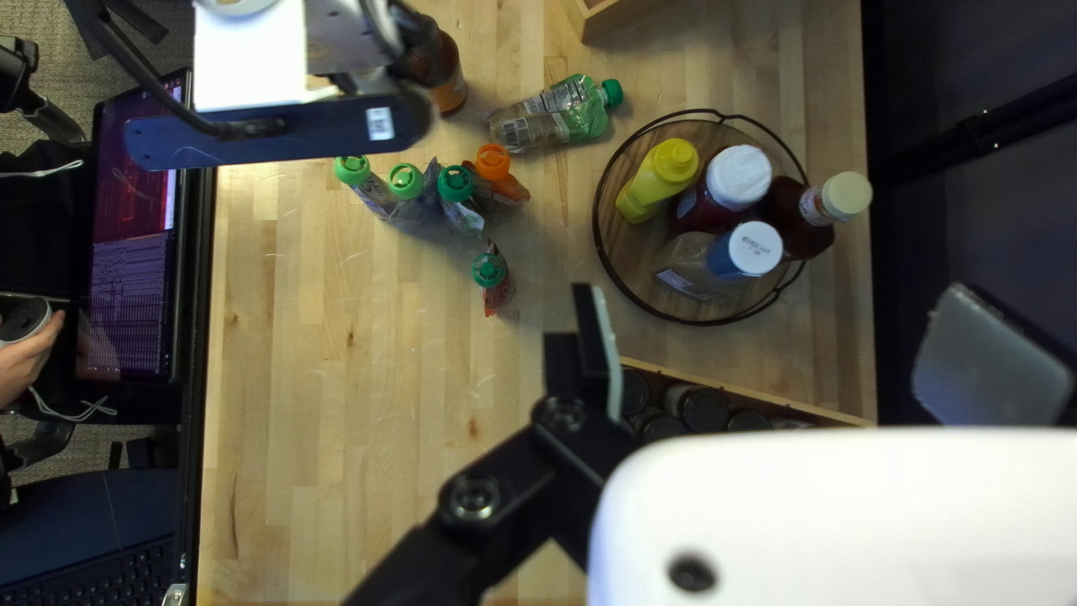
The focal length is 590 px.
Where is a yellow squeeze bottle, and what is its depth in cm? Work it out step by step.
Pixel: (663, 177)
Edge pixels: (642, 162), (671, 196)
Size in pixels = √((671 − 642)² + (196 − 162)²) = 45 px
Actual size ≈ 4.2 cm
Depth = focal length × actual size / size in pixels = 590 × 4.2 / 45 = 55.1 cm
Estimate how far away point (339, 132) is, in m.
0.327
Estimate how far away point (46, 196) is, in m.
0.869
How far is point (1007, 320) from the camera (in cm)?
13.0
